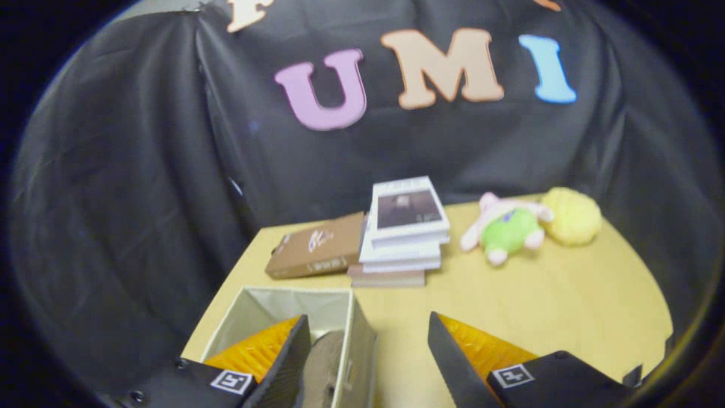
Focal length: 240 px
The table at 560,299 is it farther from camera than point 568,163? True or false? false
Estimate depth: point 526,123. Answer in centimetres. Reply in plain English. The distance between the lens and point 526,123 is 69.1 cm.
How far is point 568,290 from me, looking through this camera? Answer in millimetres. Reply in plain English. In this image, the depth of point 568,290 is roughly 350 mm.
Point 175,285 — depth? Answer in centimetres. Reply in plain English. Point 175,285 lies at roughly 59.9 cm from the camera.
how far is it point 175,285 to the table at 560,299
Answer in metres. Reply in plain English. Measured in 3D, the distance from point 175,285 to the table at 560,299 is 1.072 m.
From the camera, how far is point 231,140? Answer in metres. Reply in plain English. Relative to the camera, point 231,140 sits at a depth of 0.849 m.
